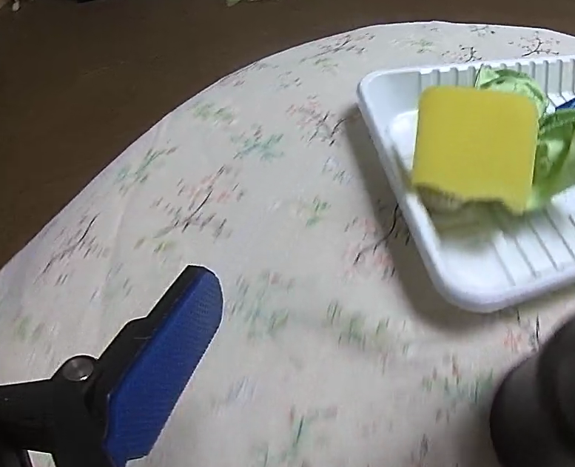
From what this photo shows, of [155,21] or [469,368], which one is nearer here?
[469,368]

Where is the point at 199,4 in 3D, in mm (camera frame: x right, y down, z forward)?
(-348, -776, 1458)

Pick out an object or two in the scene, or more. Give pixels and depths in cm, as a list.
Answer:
- flat yellow sponge (475,146): 21.7 cm

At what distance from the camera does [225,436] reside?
20.1 cm

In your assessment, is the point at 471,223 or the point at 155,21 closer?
the point at 471,223

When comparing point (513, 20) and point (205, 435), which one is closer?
point (205, 435)

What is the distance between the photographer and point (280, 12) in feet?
4.477

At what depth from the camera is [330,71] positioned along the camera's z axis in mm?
362

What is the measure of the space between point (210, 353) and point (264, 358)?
0.092 ft

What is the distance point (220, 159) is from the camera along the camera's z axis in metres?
0.311

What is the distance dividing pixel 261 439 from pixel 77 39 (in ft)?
5.270

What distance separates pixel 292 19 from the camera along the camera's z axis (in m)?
1.333

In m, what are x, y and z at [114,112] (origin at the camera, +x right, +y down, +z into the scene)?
(-0.478, -0.296, 1.140)

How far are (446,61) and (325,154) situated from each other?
0.158 m

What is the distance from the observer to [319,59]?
0.372 m

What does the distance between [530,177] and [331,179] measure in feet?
0.410

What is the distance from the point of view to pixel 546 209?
255 mm

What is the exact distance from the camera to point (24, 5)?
170.2 centimetres
